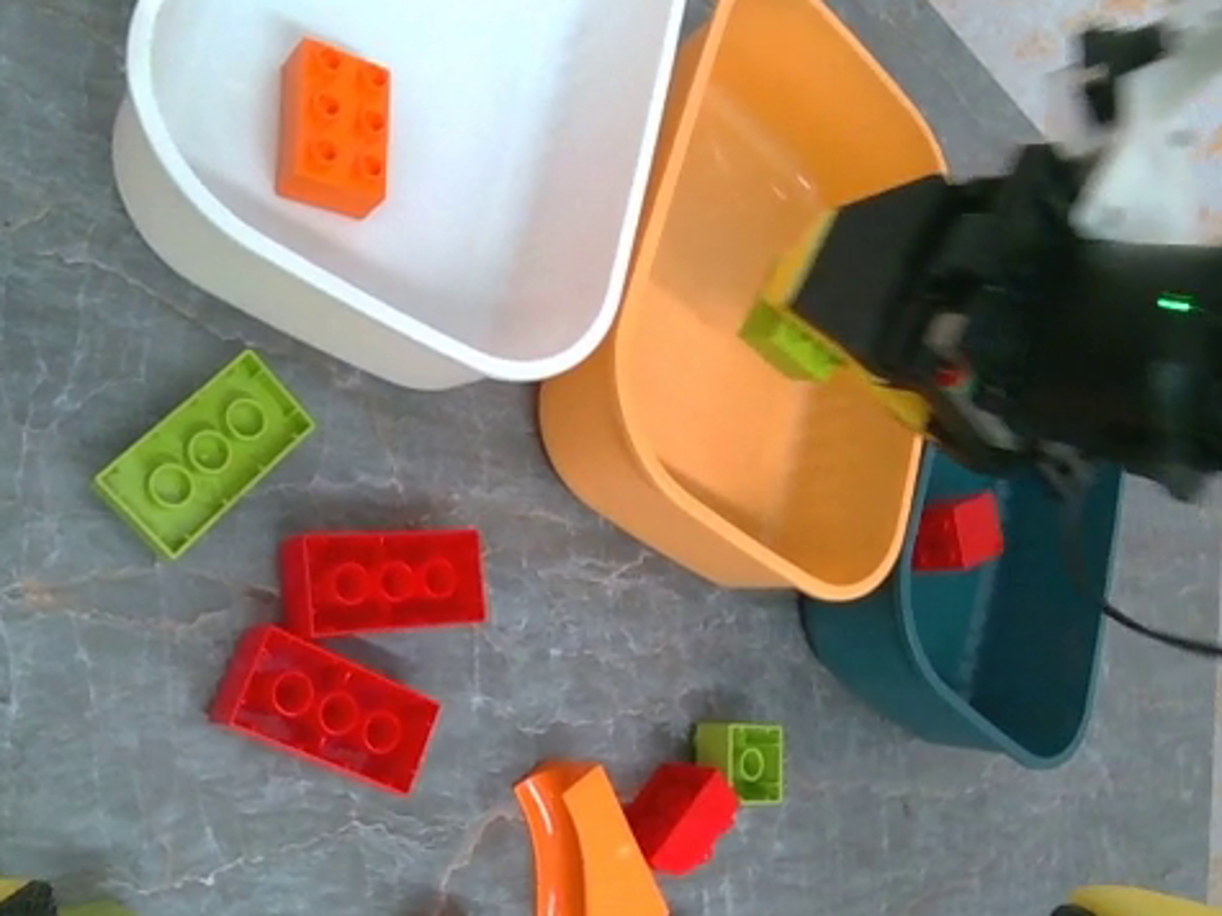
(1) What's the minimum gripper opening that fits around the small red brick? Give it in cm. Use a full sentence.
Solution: The true width of the small red brick is 4.3cm.
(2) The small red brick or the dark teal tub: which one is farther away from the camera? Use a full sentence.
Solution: Given the small red brick and the dark teal tub, the farther one from the lens is the dark teal tub.
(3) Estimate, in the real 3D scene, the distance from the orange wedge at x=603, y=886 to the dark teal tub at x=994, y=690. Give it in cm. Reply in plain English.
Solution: Straight-line distance, the orange wedge to the dark teal tub: 28.4cm.
